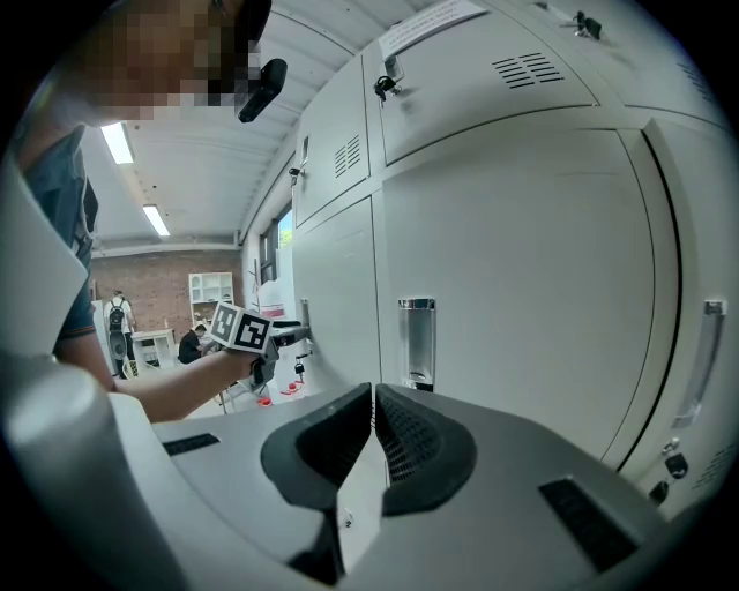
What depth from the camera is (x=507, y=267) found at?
12.5 cm

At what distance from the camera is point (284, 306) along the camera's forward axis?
58.30 inches

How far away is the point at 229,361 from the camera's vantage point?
0.774 ft

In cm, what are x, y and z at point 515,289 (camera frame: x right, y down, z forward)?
(12.0, -0.6, 12.2)

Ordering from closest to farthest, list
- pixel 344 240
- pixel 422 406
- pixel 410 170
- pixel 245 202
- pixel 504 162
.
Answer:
1. pixel 422 406
2. pixel 504 162
3. pixel 410 170
4. pixel 344 240
5. pixel 245 202

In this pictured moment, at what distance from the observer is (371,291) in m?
0.239

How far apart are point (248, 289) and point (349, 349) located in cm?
415.7

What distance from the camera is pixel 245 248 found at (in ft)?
11.225

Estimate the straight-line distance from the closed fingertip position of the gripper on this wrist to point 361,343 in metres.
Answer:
0.155

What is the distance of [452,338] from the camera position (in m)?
0.164

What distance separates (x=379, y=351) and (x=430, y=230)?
0.168m

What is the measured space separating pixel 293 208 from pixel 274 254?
9.770 ft

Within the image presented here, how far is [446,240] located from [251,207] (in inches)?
147.16

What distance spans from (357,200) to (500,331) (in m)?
0.251

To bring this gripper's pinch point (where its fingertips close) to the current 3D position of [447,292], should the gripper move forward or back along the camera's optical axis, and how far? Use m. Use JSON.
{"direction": "forward", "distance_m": 0.058}

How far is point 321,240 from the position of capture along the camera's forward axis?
32.3cm

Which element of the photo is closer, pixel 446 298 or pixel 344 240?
pixel 446 298

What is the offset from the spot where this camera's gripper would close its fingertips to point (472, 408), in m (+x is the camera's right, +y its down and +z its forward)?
(0.052, -0.003, -0.043)

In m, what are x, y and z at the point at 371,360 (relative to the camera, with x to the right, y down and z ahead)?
(0.000, 0.095, 0.249)

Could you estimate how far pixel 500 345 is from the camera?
132 mm

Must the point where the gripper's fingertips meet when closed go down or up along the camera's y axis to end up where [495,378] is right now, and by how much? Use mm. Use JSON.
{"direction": "down", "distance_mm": 23}

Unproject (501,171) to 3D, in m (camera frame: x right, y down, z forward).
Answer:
(0.118, -0.113, 0.116)

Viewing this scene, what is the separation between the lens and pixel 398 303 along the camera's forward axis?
207mm

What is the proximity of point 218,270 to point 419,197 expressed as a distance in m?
4.850

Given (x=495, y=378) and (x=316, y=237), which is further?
(x=316, y=237)

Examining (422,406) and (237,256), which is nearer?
(422,406)

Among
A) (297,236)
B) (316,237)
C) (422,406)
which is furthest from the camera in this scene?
(297,236)
